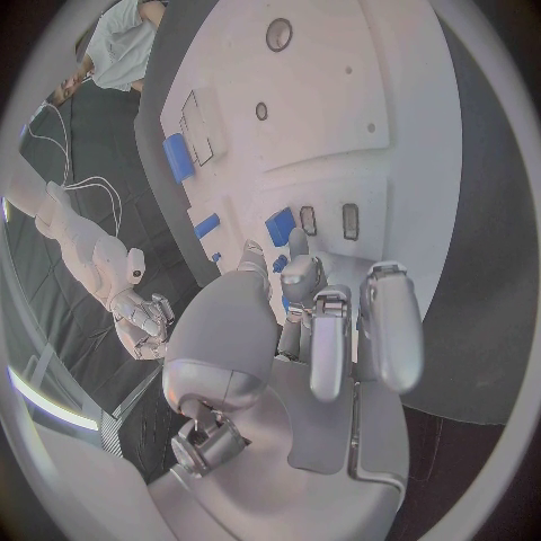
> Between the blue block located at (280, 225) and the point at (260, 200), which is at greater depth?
point at (260, 200)
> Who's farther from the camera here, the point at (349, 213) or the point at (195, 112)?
point at (195, 112)
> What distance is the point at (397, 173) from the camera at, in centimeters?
7.0
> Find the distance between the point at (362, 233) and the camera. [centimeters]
10.2
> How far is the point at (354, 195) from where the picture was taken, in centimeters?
9.2
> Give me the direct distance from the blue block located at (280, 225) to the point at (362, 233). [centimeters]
6.5
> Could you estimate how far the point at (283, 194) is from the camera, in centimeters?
13.1
